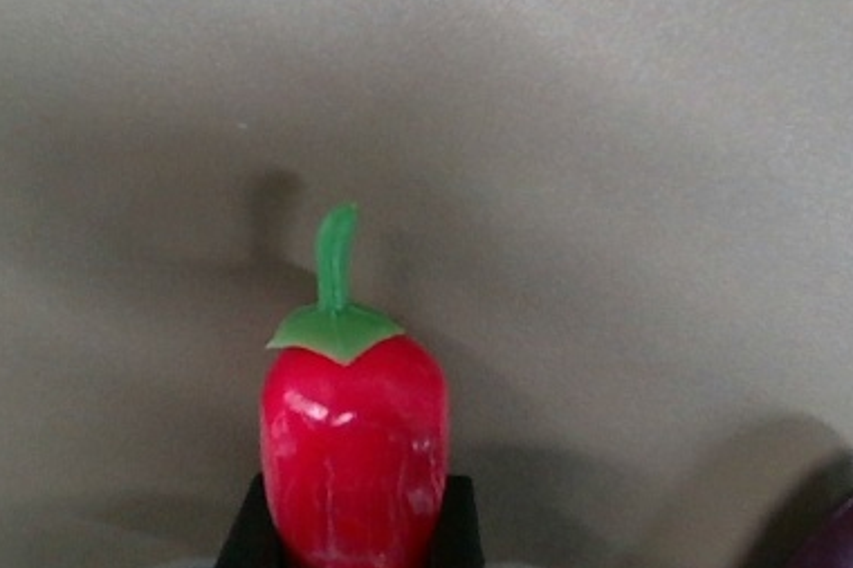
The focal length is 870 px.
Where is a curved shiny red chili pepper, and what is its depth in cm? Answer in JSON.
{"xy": [355, 396], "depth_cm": 12.9}
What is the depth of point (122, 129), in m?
0.137
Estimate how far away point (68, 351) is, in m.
0.145
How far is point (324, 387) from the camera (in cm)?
12.9
